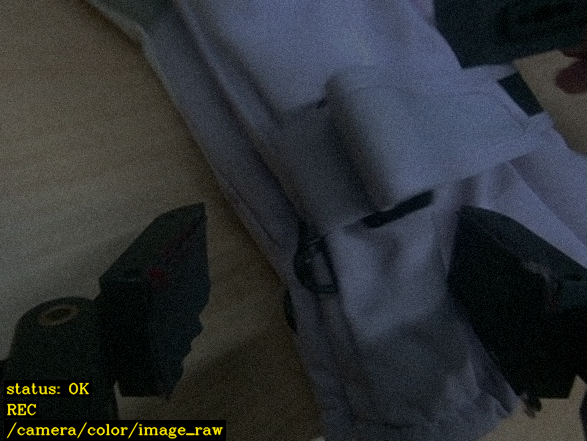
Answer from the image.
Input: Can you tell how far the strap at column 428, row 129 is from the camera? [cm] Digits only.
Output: 8.8
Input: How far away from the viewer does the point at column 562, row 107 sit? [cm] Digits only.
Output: 24.0
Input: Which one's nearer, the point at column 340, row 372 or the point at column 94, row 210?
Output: point at column 340, row 372
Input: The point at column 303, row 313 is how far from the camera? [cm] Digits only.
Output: 9.5
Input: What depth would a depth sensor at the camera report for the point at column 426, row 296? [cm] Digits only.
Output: 9.2
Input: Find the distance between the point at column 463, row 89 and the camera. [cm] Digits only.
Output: 10.1
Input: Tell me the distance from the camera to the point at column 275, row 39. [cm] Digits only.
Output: 9.9
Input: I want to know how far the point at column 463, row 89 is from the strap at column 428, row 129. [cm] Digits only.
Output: 2.3
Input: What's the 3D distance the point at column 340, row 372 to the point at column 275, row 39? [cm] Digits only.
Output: 8.2
